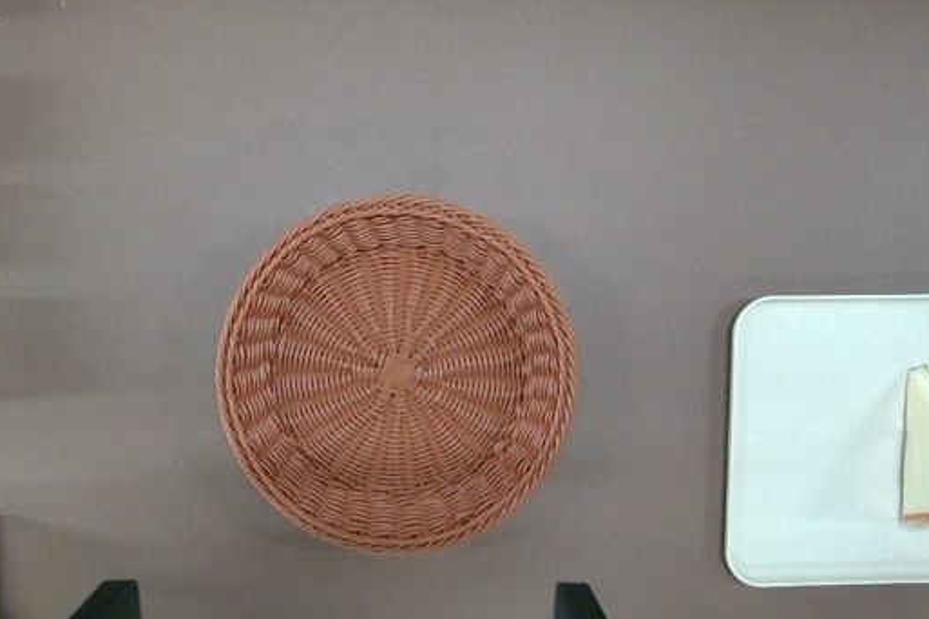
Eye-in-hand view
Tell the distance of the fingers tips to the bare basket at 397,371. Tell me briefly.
45.0 centimeters.

